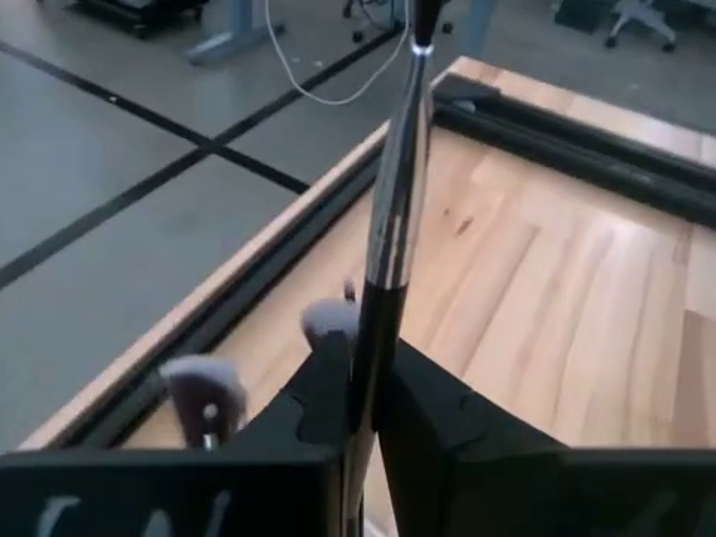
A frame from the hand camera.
* **depth to the spot at pixel (76,154):** 1.66 m
* **depth to the spot at pixel (458,384):** 0.08 m
* **depth to the spot at pixel (123,48):** 2.26 m
* **depth to the spot at pixel (152,36):** 2.39 m
